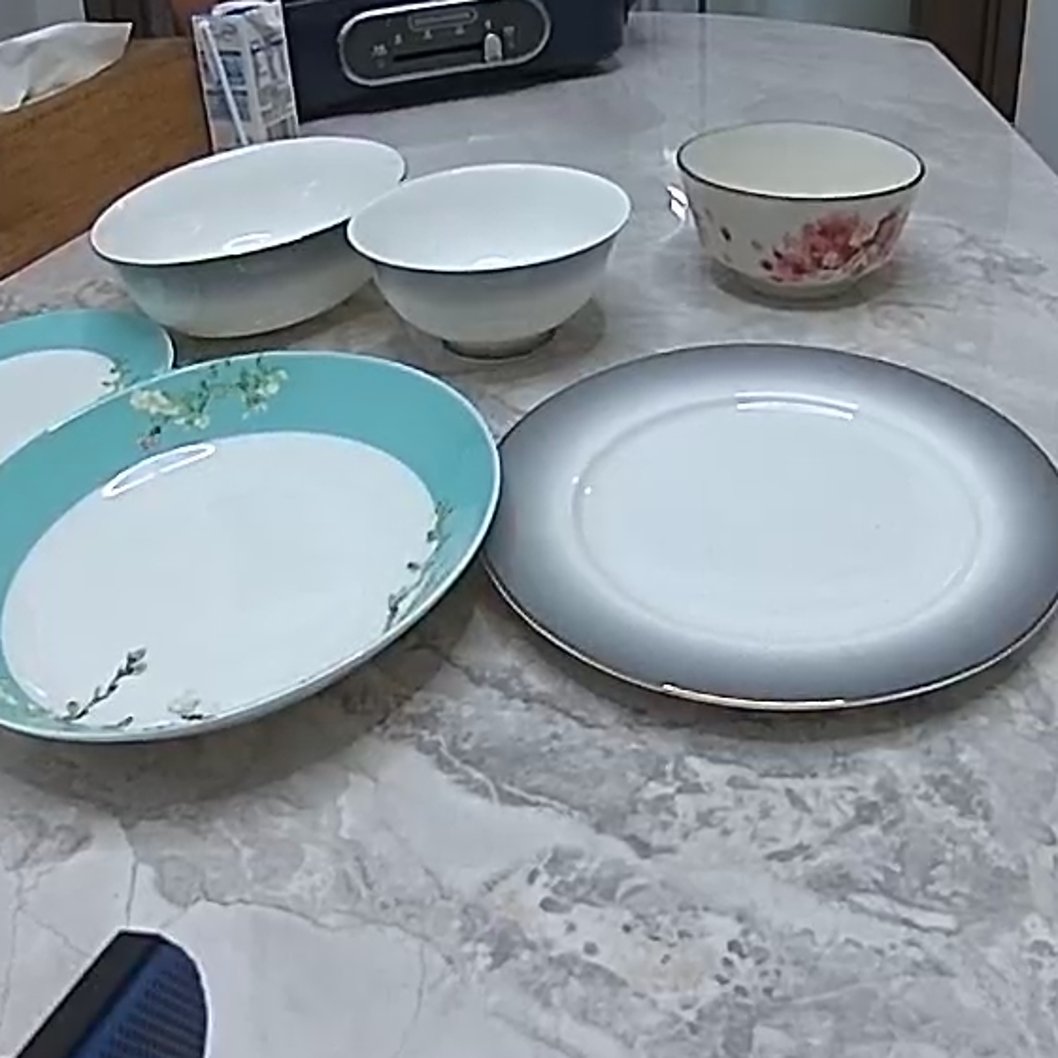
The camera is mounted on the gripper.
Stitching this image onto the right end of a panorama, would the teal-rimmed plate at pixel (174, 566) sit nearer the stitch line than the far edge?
Yes.
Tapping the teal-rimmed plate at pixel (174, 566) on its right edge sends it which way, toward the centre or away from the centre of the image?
Away from the centre.
